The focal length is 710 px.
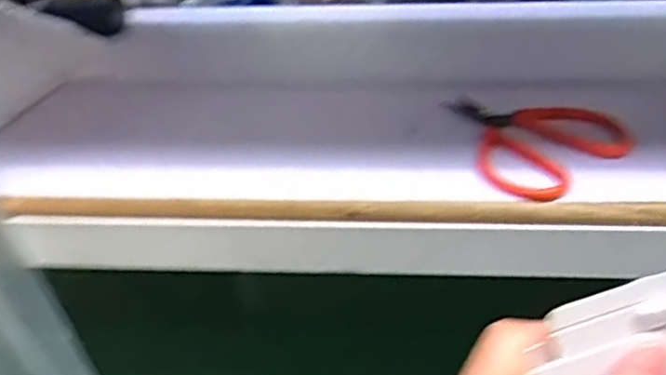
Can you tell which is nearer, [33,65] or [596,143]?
[596,143]

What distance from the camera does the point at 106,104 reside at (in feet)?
1.796

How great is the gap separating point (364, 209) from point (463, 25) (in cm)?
28.7

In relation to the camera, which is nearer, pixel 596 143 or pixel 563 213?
pixel 563 213

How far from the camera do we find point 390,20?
65.3cm

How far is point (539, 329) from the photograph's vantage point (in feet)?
0.764

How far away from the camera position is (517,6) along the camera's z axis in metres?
0.631

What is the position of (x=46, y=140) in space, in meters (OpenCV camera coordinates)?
(-0.189, -0.030, 0.506)

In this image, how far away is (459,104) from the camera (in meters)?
0.490

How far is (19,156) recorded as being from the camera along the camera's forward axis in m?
0.492

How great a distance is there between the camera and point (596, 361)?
23.4 centimetres

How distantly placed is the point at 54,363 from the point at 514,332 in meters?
0.377

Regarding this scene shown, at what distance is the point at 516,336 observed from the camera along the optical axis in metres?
0.235

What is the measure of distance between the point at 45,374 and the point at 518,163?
35.0 cm

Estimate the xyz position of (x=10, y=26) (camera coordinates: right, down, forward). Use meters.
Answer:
(-0.222, -0.110, 0.535)

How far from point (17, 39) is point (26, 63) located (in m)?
0.017

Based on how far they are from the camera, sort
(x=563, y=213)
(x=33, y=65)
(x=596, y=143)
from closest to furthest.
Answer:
(x=563, y=213)
(x=596, y=143)
(x=33, y=65)

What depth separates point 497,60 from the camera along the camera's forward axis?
2.153 feet

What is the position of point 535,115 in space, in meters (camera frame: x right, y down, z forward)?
(0.135, -0.047, 0.467)

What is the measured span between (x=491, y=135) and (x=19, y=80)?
0.327 metres

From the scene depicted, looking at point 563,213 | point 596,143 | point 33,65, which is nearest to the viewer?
point 563,213

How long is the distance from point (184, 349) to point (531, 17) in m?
0.496
